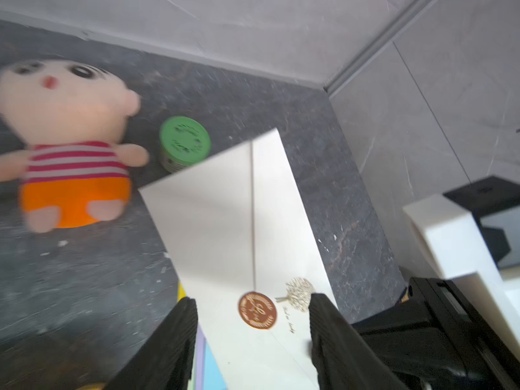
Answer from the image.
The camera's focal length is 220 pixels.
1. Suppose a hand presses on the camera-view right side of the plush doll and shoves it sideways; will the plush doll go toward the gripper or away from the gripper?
Away from the gripper.
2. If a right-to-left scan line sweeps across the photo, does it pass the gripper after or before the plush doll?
Before.
